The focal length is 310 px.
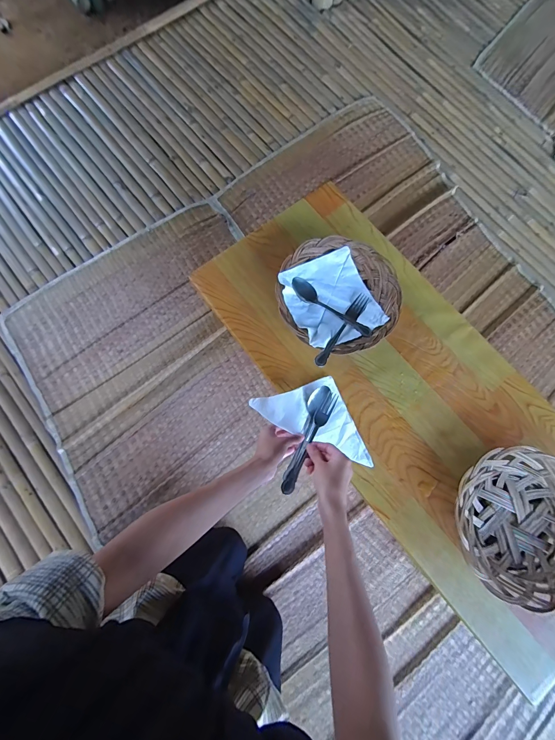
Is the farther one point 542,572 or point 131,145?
point 131,145

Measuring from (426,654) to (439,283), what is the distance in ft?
3.29

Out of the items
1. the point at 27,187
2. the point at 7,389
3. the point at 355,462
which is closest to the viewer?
the point at 355,462

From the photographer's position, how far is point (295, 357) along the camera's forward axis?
60.1cm

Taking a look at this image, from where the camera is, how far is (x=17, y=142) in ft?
3.46

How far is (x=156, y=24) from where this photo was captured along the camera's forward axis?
1203mm

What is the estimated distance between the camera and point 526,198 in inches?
42.36

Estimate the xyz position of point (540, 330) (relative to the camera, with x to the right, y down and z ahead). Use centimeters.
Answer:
(80.8, -12.3, 95.3)

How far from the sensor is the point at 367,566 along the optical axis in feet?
2.60

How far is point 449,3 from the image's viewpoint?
127.2 centimetres

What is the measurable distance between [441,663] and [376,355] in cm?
76.8

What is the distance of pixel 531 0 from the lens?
1285 mm

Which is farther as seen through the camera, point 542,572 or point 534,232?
point 534,232

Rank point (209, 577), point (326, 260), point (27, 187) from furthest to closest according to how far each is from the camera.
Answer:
point (27, 187), point (326, 260), point (209, 577)

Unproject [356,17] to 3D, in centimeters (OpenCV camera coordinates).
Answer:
(31.3, -139.5, 122.7)

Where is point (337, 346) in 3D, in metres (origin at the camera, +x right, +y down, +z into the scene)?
(0.113, -0.045, 0.580)

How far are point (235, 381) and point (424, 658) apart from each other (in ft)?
2.70

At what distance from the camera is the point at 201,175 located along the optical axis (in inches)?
41.26

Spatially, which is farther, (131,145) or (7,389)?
(131,145)

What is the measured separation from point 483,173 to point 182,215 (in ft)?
3.43

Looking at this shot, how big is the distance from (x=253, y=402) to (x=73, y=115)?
128.8 cm

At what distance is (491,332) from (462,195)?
1.626 ft

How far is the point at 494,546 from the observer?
52.4 cm
